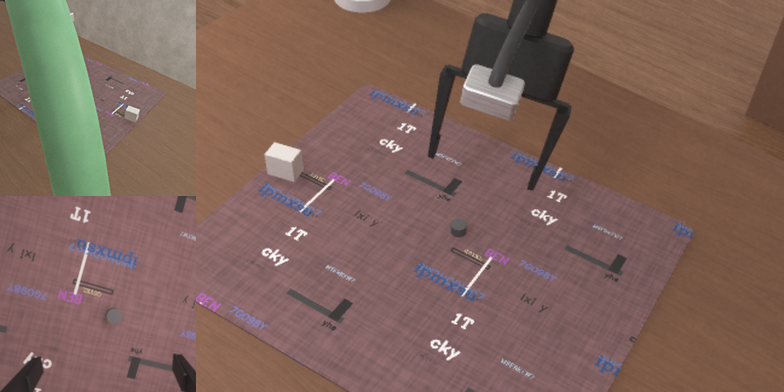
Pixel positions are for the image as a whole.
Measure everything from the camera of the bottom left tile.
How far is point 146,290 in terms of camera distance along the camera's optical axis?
0.23m

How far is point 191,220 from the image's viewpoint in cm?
22.8

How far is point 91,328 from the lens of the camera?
226 millimetres

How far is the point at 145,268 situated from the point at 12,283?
160mm

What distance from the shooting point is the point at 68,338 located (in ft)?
0.74

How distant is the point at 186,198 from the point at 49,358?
26.4cm

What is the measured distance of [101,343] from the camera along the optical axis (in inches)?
8.94

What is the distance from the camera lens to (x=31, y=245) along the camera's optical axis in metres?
0.22

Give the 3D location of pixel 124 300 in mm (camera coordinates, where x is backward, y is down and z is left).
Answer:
(-227, 8, -34)

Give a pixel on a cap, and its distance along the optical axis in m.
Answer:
(113, 316), 0.214 m

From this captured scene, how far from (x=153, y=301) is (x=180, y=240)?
85 millimetres

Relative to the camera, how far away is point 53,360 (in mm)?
225

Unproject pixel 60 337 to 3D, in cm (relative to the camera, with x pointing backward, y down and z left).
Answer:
(-22.4, 5.3, 4.5)

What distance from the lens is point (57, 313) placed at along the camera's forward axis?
22.4 cm
